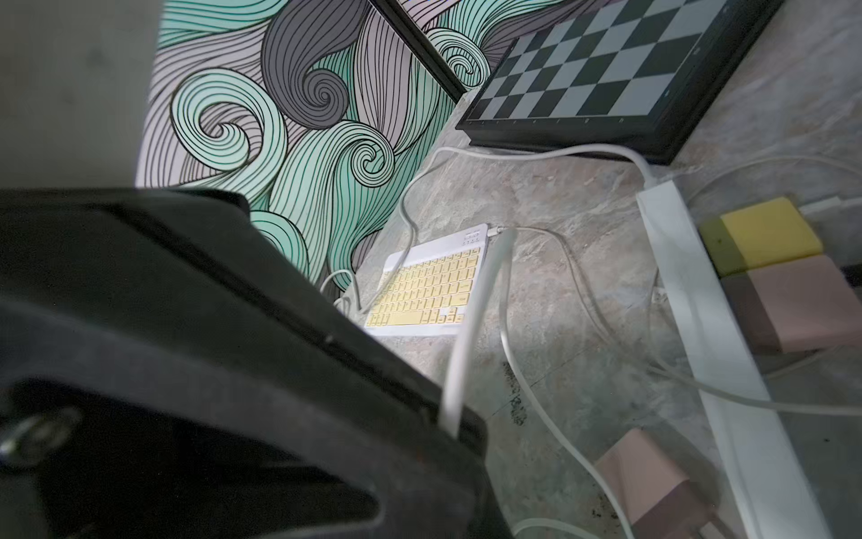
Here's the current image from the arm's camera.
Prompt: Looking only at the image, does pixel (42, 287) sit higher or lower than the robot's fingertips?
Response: higher

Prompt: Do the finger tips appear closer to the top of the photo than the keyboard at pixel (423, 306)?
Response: no

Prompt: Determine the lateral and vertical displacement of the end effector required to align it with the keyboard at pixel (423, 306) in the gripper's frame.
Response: 0.024 m to the left; 0.152 m down

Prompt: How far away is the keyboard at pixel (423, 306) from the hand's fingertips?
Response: 0.338 m

